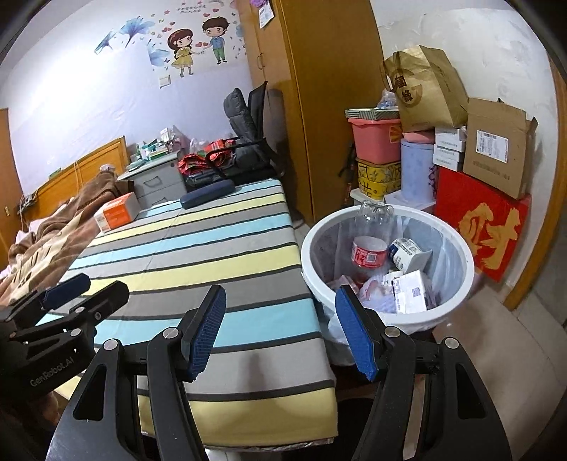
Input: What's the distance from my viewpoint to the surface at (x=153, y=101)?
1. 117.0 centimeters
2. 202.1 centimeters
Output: 1
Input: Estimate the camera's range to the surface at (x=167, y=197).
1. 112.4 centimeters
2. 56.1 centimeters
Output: 1
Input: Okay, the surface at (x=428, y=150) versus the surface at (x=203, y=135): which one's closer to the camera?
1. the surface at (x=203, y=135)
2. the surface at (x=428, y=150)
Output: 2
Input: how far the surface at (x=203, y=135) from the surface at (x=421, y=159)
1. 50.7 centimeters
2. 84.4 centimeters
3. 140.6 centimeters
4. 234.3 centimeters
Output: 3
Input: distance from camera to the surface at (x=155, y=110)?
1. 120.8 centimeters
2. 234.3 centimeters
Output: 1
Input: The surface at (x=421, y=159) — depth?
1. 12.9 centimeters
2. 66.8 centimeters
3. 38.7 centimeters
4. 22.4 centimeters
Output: 2
